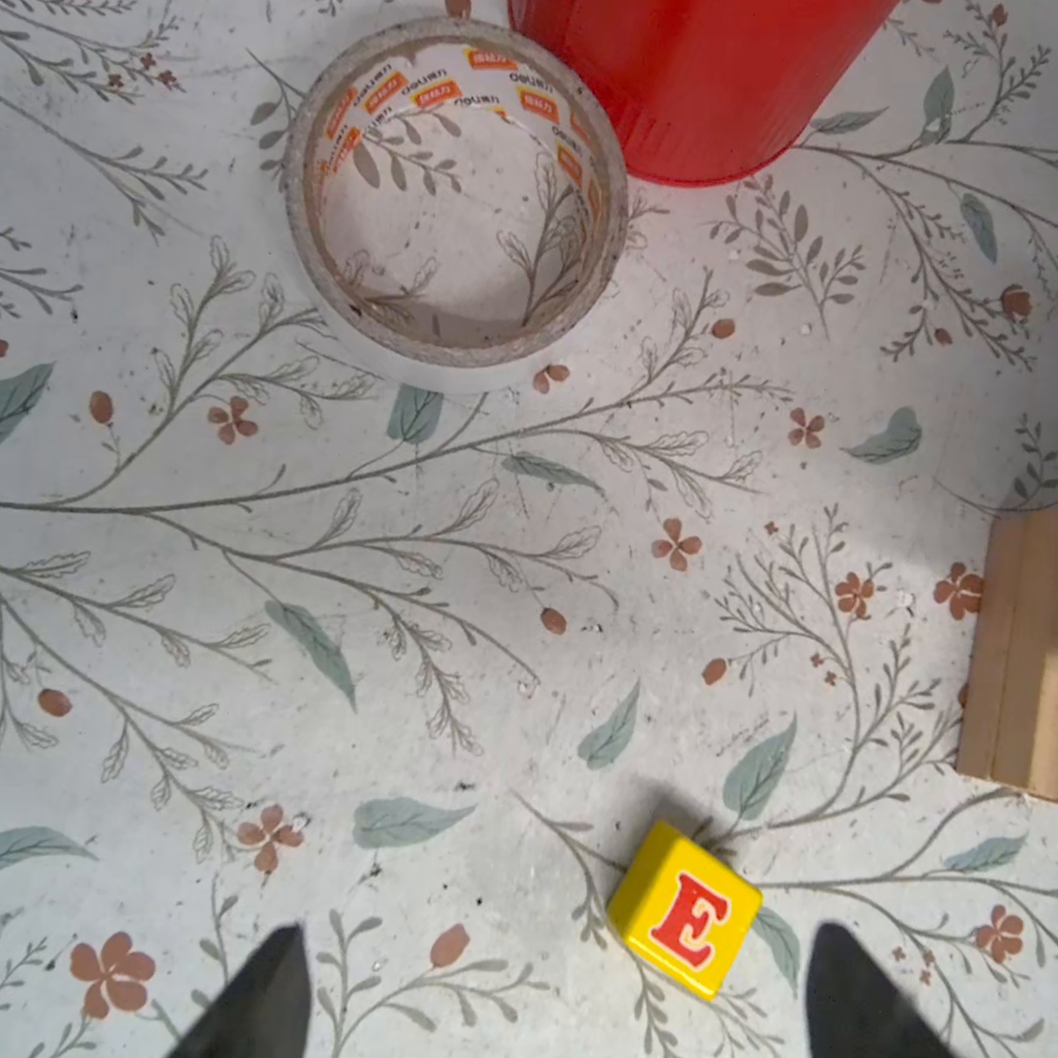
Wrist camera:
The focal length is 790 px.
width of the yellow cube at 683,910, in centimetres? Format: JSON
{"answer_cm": 3.3}
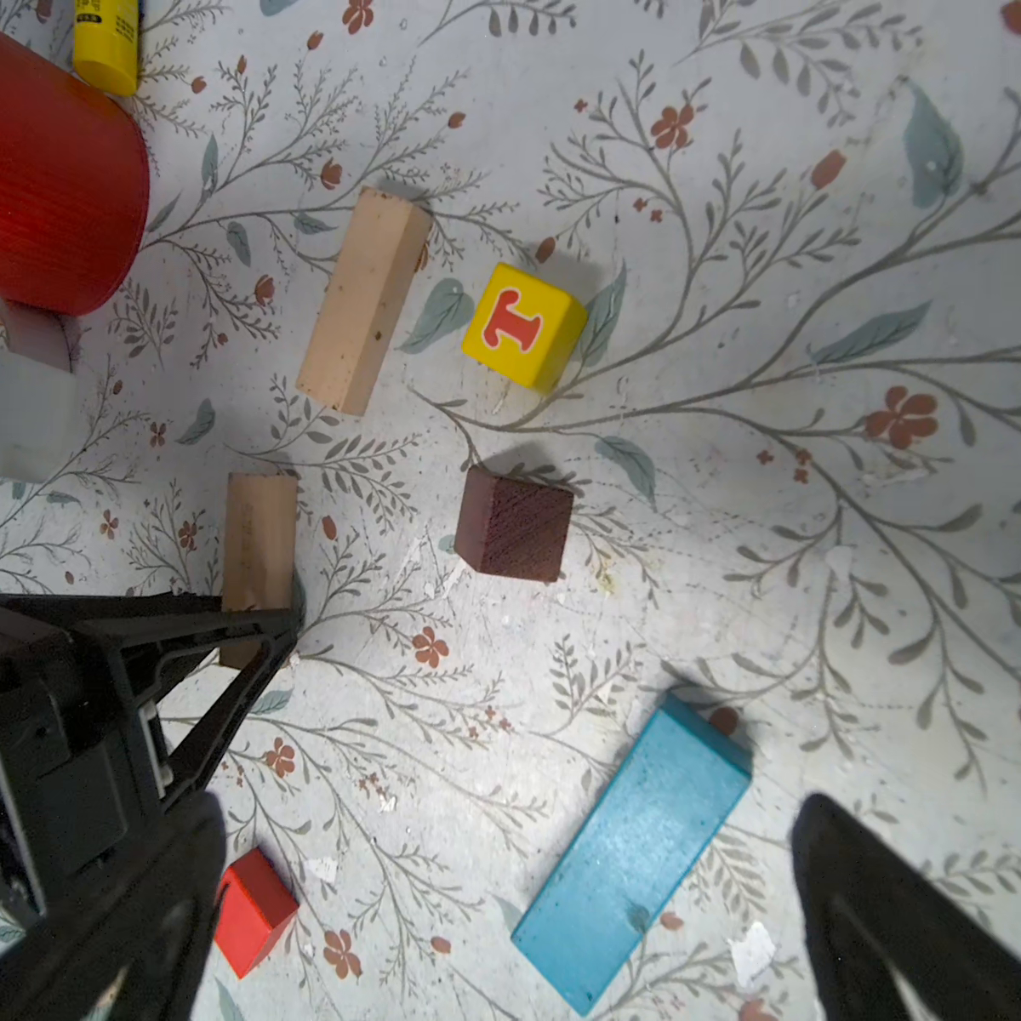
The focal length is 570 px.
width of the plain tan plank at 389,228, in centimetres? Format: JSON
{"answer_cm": 2.8}
